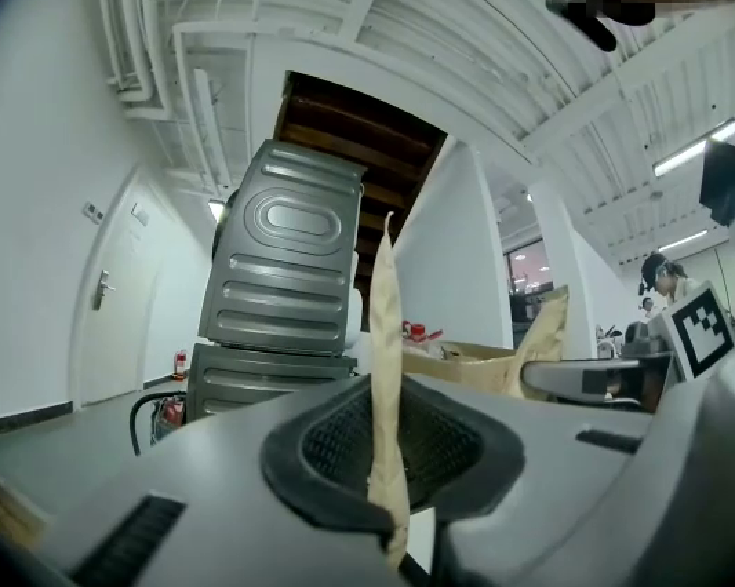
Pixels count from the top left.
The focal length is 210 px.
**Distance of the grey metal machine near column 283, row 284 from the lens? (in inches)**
About 26 in from the camera.

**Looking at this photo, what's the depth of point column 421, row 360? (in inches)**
Roughly 27 in from the viewpoint.

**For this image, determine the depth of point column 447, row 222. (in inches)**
About 59 in.

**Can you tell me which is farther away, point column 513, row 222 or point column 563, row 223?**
Point column 513, row 222, it's more distant.

